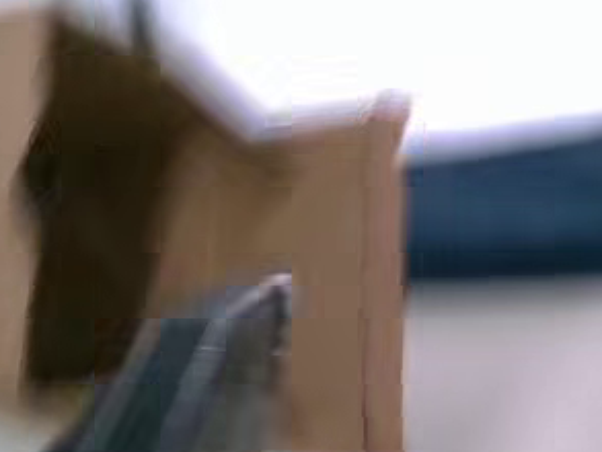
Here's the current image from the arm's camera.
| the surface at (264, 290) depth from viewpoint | 4 inches |
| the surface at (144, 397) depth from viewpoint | 3 inches |
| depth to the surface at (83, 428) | 3 inches |
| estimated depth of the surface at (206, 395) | 3 inches |
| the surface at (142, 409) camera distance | 3 inches |
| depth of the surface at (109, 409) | 3 inches |
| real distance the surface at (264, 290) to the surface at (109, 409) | 1 inch |
